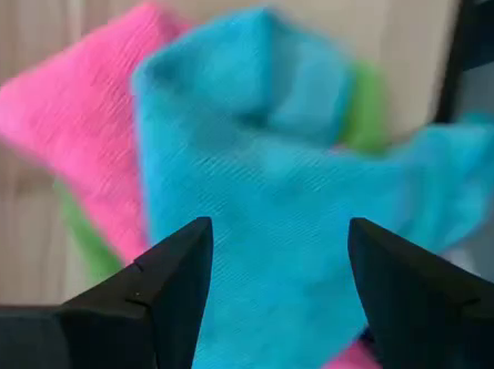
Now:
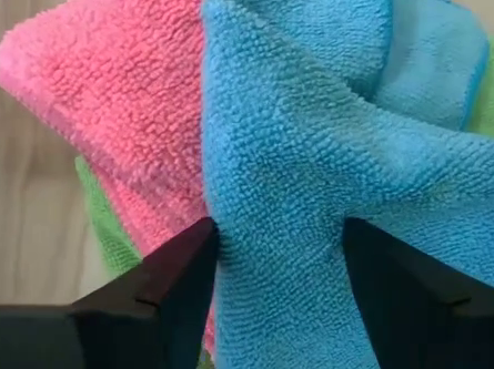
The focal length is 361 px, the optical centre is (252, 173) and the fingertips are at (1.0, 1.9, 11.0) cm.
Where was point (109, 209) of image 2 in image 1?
[81, 215]
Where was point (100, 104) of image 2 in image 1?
[68, 144]
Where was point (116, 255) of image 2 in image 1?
[91, 246]
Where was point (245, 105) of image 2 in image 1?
[164, 144]
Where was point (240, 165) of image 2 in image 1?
[165, 184]
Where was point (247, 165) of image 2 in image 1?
[169, 184]
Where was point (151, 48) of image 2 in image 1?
[101, 102]
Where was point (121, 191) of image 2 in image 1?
[88, 202]
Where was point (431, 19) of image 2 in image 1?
[306, 60]
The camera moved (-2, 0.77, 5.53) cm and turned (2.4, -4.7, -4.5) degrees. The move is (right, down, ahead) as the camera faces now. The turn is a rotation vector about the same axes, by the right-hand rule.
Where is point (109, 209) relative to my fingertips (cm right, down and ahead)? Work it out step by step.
Match in image 1: (81, 215)
Lens distortion: small
Without the rotation = (81, 215) rotated by (-2.4, 4.7, 4.5) degrees = (112, 217)
Parallax in y = 217 - 209 = 8 px, too small to triangulate
Estimated depth ≈ 13.9 cm
Right of the camera = (x - centre x) × depth / focal length = (109 - 252) × 13.9 / 361 = -5.5 cm
Down from the camera = (y - centre y) × depth / focal length = (209 - 173) × 13.9 / 361 = 1.4 cm
From the fingertips = (right, down, depth) - fingertips = (-5.5, 1.4, 13.9) - (1.0, 1.9, 11.0) = (-6.5, -0.5, 2.9) cm
Would the fingertips close on that exact spot? no
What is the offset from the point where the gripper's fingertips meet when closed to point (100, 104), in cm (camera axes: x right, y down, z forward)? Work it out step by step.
Match in image 1: (68, 144)
Lens distortion: small
Without the rotation = (68, 144) rotated by (-2.4, 4.7, 4.5) degrees = (106, 147)
Parallax in y = 147 - 104 = 43 px
Pixels from centre = 147 - 173 = -26 px
Depth = (focal length × move down - pixels from centre × move ahead) / parallax = (361 × 0.77 - (-26) × 5.53) / 43 = (277.97 - (-143.78)) / 43 = 421.75 / 43 = 9.8 cm
Right of the camera = (x - centre x) × depth / focal length = (100 - 252) × 9.8 / 361 = -4.1 cm
Down from the camera = (y - centre y) × depth / focal length = (104 - 173) × 9.8 / 361 = -1.9 cm
From the fingertips = (right, down, depth) - fingertips = (-4.1, -1.9, 9.8) - (1.0, 1.9, 11.0) = (-5.1, -3.8, -1.2) cm
Would the fingertips close on that exact spot? no
